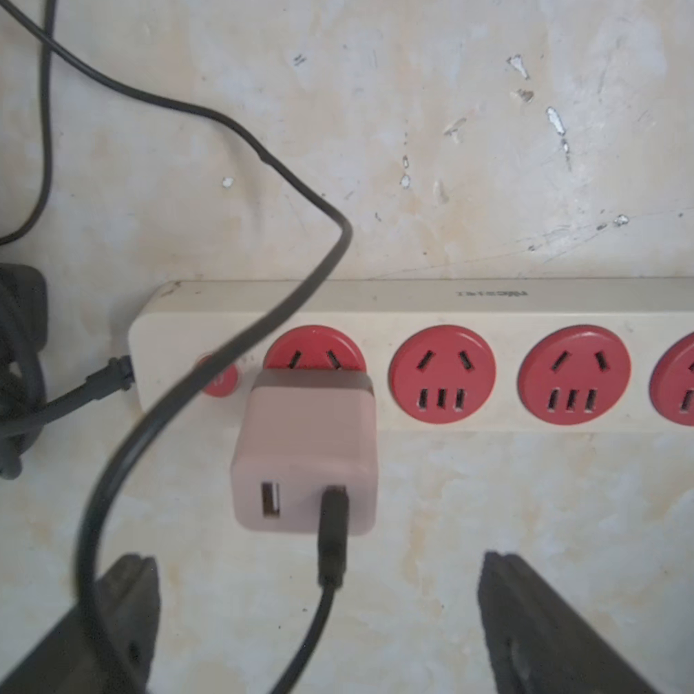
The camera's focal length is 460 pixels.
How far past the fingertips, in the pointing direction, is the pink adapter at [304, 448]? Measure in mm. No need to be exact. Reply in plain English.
About 36 mm.

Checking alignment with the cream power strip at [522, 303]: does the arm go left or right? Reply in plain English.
Hmm, right.

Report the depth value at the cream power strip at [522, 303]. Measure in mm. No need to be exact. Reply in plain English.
The camera is 160 mm from the cream power strip at [522, 303].

